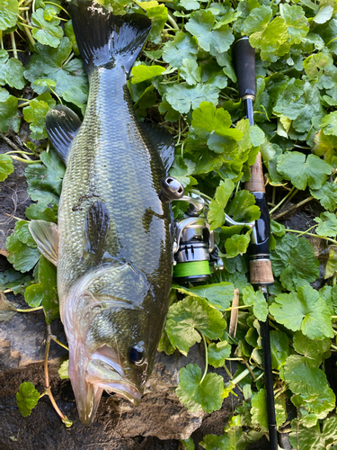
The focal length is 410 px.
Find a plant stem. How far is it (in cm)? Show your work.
Position in the image: (48, 375)
Edges: (47, 325), (62, 420)
Size in the image = √((62 − 47)² + (420 − 325)²) = 96 px
True size ≈ 11.5 cm
Depth = focal length × true size / size in the image = 410 × 11.5 / 96 = 49.1 cm
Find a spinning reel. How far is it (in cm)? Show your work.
Position in the image: (190, 237)
Edges: (176, 179), (202, 281)
Size in the image = √((202 − 176)² + (281 − 179)²) = 105 px
True size ≈ 12.5 cm
Depth = focal length × true size / size in the image = 410 × 12.5 / 105 = 48.8 cm
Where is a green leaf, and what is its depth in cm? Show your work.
Position in the image: (57, 69)
Edges: (31, 58), (87, 83)
Size in the image = √((87 − 31)² + (83 − 58)²) = 61 px
True size ≈ 8.2 cm
Depth = focal length × true size / size in the image = 410 × 8.2 / 61 = 55.1 cm
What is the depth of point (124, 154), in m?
0.474
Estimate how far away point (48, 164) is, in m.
0.516
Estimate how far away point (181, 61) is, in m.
0.554
